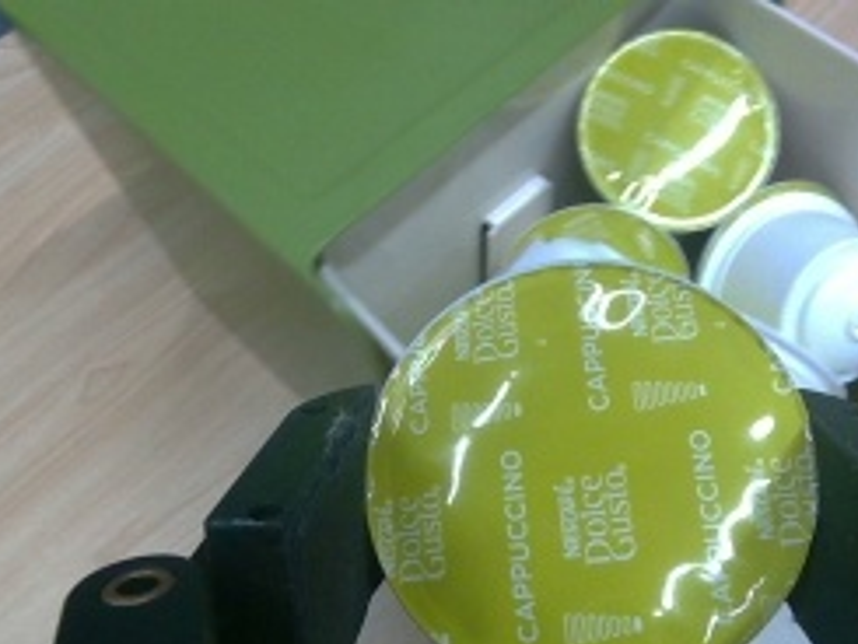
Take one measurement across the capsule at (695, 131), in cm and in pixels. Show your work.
True span ≈ 5.2 cm
Opposite edges: (579, 131), (775, 131)
Span in pixels = 775 - 579 = 196 px
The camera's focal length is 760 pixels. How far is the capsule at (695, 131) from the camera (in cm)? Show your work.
Depth = focal length * true span / span in pixels = 760 * 5.2 / 196 = 20.2 cm
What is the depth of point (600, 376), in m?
0.08
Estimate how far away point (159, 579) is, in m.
0.07
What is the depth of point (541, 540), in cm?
7.7
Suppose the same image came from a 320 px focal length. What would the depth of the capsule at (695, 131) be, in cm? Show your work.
Depth = focal length * true span / span in pixels = 320 * 5.2 / 196 = 8.5 cm
